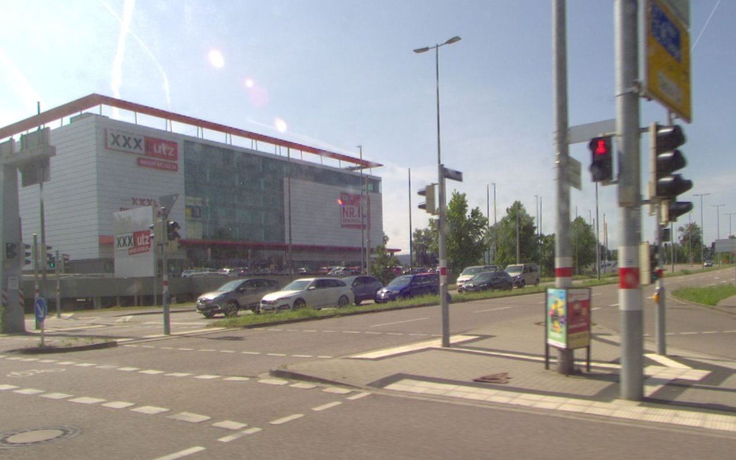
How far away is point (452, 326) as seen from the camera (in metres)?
15.8

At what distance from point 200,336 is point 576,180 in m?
10.8

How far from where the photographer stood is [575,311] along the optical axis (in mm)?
8378

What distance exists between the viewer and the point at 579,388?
756 centimetres

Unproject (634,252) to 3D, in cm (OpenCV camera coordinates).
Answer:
(320, 26, 676)

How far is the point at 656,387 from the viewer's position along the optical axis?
7439mm

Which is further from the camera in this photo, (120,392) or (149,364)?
(149,364)

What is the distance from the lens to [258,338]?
1474 cm

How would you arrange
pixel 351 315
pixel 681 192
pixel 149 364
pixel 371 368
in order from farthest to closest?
pixel 351 315
pixel 149 364
pixel 371 368
pixel 681 192

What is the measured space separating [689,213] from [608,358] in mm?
2837

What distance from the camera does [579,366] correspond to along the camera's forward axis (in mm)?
8555

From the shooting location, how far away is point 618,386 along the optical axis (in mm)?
7437

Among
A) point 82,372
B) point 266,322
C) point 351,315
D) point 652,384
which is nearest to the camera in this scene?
point 652,384

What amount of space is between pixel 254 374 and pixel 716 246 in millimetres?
31692

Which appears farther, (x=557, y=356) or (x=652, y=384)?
(x=557, y=356)

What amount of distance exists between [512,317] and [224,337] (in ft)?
29.8

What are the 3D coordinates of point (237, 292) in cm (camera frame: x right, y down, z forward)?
(-554, 262, 2494)

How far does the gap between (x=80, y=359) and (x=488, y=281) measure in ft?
88.0

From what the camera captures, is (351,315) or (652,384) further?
(351,315)

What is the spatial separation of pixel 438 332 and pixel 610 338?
4.09 metres

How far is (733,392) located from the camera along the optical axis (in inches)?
278

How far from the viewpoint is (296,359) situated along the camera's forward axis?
417 inches

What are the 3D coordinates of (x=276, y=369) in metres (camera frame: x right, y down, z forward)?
(-1.39, 2.06, 8.79)
